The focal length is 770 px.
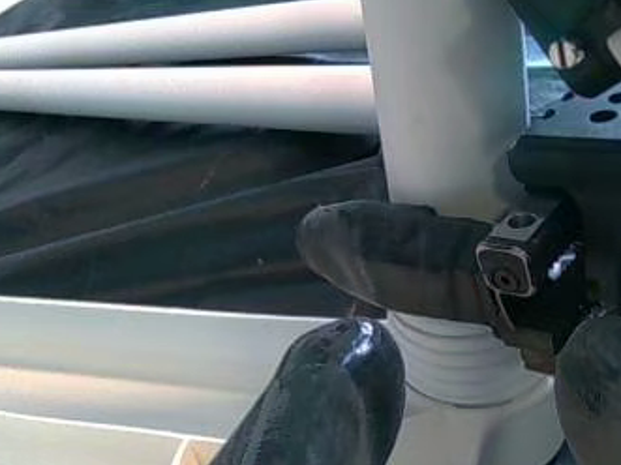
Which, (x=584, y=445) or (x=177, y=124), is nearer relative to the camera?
(x=584, y=445)

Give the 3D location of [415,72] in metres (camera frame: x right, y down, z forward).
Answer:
(0.022, -0.033, 0.156)

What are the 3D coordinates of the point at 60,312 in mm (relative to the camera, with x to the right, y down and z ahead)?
(-83, 27, 271)

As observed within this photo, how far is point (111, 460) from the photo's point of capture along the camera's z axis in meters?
0.220

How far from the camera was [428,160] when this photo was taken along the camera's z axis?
166mm

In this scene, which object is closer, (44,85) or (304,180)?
(304,180)

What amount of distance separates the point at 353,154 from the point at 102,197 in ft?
0.405

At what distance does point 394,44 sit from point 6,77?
1.344 ft

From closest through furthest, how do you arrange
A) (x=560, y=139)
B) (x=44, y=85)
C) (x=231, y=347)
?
(x=560, y=139) → (x=231, y=347) → (x=44, y=85)

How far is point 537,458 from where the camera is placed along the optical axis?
0.197 m

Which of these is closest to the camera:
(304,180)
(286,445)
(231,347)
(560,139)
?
(286,445)

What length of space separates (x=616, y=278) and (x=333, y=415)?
0.289ft

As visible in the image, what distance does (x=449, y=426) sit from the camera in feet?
0.625

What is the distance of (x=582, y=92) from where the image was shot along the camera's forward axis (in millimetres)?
139

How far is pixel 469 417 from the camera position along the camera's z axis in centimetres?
18.9

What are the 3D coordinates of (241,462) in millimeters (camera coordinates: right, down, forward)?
(-6, 21, 70)

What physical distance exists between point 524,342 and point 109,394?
163 millimetres

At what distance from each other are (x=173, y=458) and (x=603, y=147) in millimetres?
141

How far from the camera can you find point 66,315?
0.271m

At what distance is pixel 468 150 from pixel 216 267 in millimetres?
173

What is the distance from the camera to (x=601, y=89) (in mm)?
137

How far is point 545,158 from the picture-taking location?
146 millimetres
